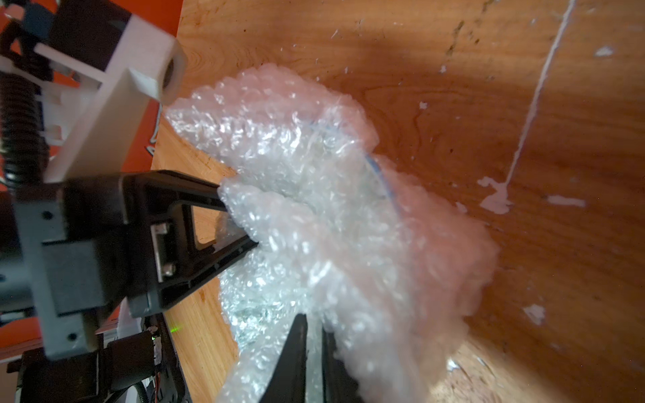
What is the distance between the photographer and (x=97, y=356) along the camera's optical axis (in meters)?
0.317

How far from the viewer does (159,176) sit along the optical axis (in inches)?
5.09

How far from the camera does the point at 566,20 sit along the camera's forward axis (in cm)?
9.1

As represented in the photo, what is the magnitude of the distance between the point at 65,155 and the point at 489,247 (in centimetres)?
19.7

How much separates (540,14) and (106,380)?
540mm

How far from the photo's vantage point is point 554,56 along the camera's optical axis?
0.092 metres

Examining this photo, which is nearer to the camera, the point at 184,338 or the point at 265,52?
the point at 265,52

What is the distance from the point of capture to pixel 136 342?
35.1cm

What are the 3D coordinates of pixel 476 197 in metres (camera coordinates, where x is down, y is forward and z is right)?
(0.000, 0.106, 0.076)

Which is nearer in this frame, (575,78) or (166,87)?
(575,78)

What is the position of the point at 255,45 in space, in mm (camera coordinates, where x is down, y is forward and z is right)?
(-153, 244, -65)

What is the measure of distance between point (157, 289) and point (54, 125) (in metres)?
0.090

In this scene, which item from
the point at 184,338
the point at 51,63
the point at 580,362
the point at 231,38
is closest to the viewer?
the point at 580,362

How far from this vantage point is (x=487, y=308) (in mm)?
101

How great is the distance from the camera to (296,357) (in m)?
0.070

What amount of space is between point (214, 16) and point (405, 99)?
12.99 inches

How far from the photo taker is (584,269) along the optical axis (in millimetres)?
83

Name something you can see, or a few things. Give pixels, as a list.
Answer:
- bowl [376, 169]
